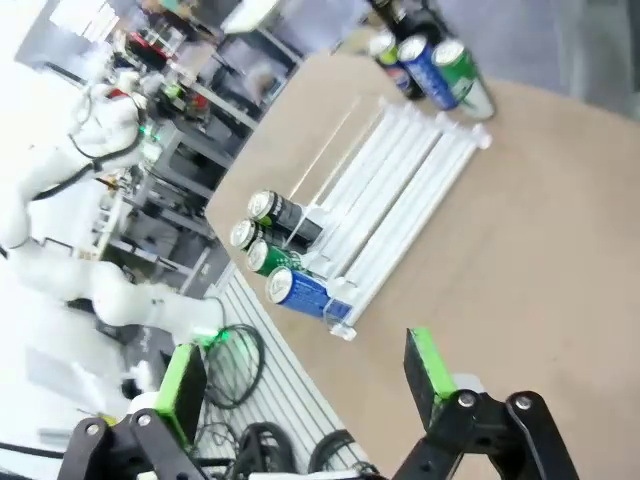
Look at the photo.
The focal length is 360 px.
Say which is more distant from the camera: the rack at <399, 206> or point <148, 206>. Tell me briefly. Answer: Farther: point <148, 206>
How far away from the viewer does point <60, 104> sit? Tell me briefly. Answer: 8 ft from the camera.
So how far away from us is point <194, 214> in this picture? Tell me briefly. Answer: About 10 ft.
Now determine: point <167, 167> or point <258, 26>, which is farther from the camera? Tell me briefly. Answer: Point <167, 167> is further.
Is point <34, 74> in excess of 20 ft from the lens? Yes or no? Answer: no
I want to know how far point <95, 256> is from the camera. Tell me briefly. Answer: I'd estimate 8 ft.
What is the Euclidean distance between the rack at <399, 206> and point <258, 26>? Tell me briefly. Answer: approx 5 ft
